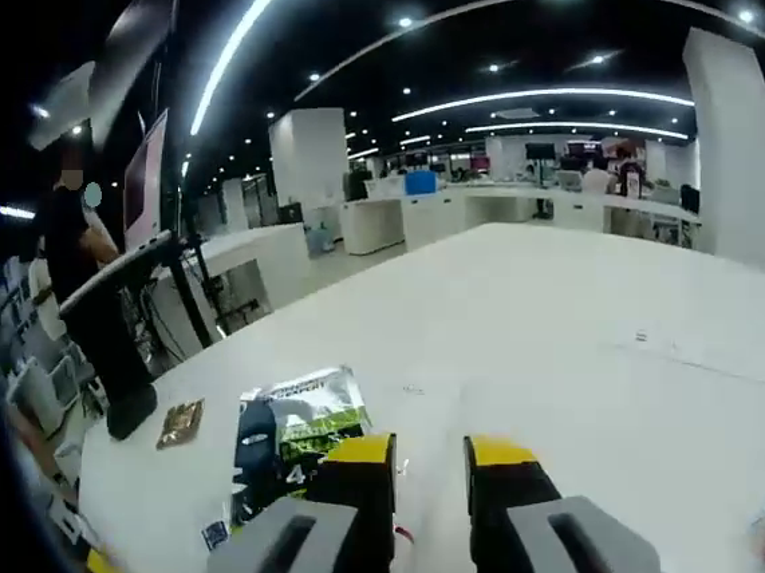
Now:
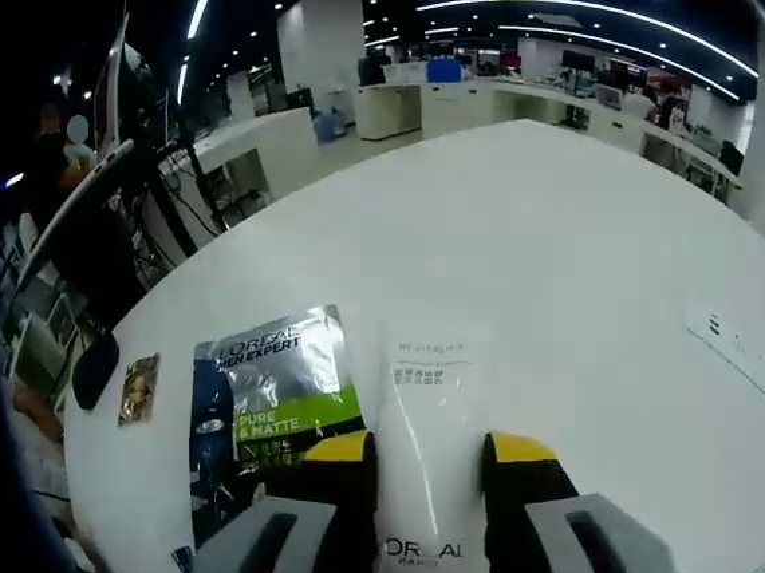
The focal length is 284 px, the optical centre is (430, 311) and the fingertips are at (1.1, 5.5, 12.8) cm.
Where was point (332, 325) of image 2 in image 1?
[348, 375]
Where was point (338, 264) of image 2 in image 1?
[348, 343]
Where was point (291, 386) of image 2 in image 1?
[321, 410]
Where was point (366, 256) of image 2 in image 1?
[367, 337]
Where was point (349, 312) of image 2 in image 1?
[359, 372]
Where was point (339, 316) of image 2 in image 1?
[352, 372]
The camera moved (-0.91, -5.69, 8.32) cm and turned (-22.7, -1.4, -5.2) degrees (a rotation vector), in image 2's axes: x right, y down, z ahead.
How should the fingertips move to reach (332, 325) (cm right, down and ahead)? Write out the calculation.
In image 1: (348, 375)
Lens distortion: small
With the camera's turn undone = (348, 375) rotated by (22.7, 1.4, 5.2) degrees = (356, 254)
Shift in y = 254 - 325 = -71 px
Pixels from centre = 254 - 311 = -57 px
Depth = (focal length * move down - pixels from centre * move ahead) / shift = (284 * (-5.69) - (-57) * 8.32) / (-71) = (-1615.96 - (-474.24)) / (-71) = -1141.72 / (-71) = 16.1 cm
Right of the camera ~ -5.8 cm
Down from the camera ~ 0.9 cm
From the fingertips = (right, down, depth) - fingertips = (-5.8, 0.9, 16.1) - (1.1, 5.5, 12.8) = (-6.9, -4.6, 3.3) cm
Would the fingertips close on that exact spot? no
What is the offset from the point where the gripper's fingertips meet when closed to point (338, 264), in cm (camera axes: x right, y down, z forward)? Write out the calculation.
In image 1: (348, 343)
Lens distortion: small
With the camera's turn undone = (348, 343) rotated by (22.7, 1.4, 5.2) degrees = (355, 221)
Shift in y = 221 - 264 = -43 px
Pixels from centre = 221 - 311 = -90 px
Depth = (focal length * move down - pixels from centre * move ahead) / shift = (284 * (-5.69) - (-90) * 8.32) / (-43) = (-1615.96 - (-748.8)) / (-43) = -867.16 / (-43) = 20.2 cm
Right of the camera ~ -6.9 cm
Down from the camera ~ -3.6 cm
From the fingertips = (right, down, depth) - fingertips = (-6.9, -3.6, 20.2) - (1.1, 5.5, 12.8) = (-8.0, -9.1, 7.4) cm
Would the fingertips close on that exact spot? no
